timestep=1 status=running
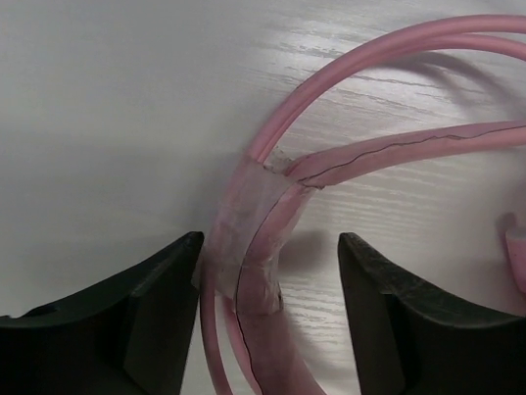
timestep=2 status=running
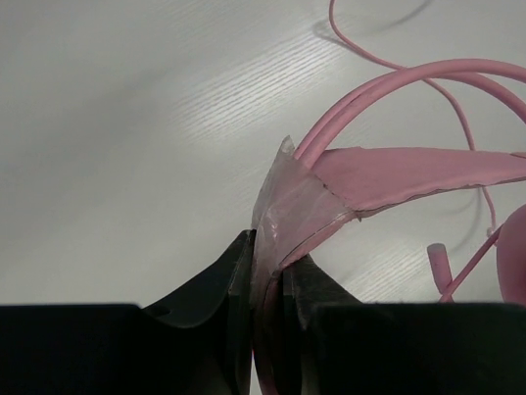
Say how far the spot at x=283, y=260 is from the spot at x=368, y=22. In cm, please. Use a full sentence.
The Euclidean distance from the spot at x=283, y=260 to the spot at x=368, y=22 measures 38.8 cm.
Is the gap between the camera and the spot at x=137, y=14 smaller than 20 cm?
no
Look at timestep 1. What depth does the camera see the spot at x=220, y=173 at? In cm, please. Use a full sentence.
The camera's distance to the spot at x=220, y=173 comes out to 15.3 cm.
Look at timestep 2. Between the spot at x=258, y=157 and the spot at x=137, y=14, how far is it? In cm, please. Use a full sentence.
The spot at x=258, y=157 lies at a distance from the spot at x=137, y=14 of about 18.5 cm.
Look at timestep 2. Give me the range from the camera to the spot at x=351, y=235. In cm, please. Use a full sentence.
The spot at x=351, y=235 has a depth from the camera of 40.0 cm.
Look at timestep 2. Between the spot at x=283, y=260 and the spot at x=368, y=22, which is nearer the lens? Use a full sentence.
Of the spot at x=283, y=260 and the spot at x=368, y=22, the one nearer the lens is the spot at x=283, y=260.
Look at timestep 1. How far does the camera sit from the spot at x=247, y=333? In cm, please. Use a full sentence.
The depth of the spot at x=247, y=333 is 11.8 cm.
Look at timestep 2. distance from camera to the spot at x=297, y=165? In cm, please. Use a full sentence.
Seen from the camera, the spot at x=297, y=165 lies at a depth of 13.2 cm.
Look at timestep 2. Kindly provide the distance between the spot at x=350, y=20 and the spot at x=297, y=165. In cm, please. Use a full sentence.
As the crow flies, the spot at x=350, y=20 to the spot at x=297, y=165 is 34.5 cm.
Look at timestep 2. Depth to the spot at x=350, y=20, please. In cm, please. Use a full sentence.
The spot at x=350, y=20 has a depth from the camera of 41.2 cm.
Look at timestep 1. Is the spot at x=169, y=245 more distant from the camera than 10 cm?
yes
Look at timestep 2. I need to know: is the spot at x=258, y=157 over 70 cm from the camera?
no
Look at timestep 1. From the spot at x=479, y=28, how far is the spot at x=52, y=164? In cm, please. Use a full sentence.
Going straight from the spot at x=479, y=28 to the spot at x=52, y=164 covers 17.3 cm.
